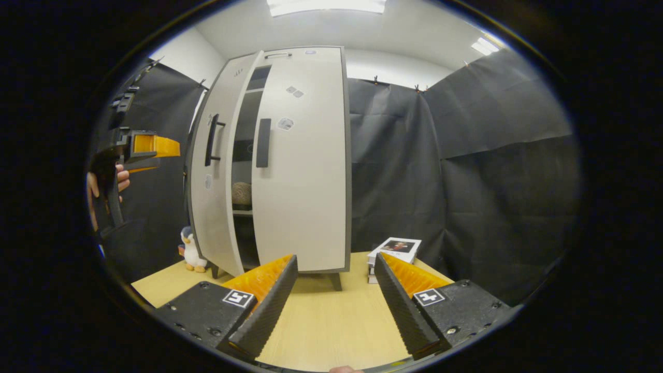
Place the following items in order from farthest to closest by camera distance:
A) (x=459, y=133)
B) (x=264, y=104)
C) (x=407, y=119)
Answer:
(x=407, y=119) → (x=459, y=133) → (x=264, y=104)

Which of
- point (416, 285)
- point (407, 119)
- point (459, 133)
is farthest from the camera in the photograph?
point (407, 119)

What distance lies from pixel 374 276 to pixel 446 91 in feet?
4.367

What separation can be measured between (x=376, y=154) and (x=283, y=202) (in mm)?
790

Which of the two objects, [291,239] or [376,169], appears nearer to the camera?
[291,239]

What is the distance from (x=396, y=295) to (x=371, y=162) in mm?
995

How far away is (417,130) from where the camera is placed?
100.4cm

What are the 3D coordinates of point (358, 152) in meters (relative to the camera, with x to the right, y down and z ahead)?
(0.162, -0.272, 1.003)

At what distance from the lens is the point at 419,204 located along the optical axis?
103.0cm

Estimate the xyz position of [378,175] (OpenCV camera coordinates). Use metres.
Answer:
(0.294, -0.106, 1.028)

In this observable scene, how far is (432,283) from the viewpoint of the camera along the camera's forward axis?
7.9 cm

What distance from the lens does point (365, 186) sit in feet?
3.391

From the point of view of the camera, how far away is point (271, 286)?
0.089 meters

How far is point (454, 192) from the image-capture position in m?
0.909

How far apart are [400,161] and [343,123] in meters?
0.720

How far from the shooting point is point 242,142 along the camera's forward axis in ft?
2.223

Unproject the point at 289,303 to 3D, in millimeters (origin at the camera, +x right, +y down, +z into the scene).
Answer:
(-129, 382, 373)

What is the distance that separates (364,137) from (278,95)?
715 millimetres

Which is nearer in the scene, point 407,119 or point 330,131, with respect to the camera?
point 330,131

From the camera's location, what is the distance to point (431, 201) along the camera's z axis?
101.5 centimetres

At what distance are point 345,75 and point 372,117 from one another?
0.604 m

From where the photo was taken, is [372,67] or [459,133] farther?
[372,67]

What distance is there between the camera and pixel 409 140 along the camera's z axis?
101.2cm
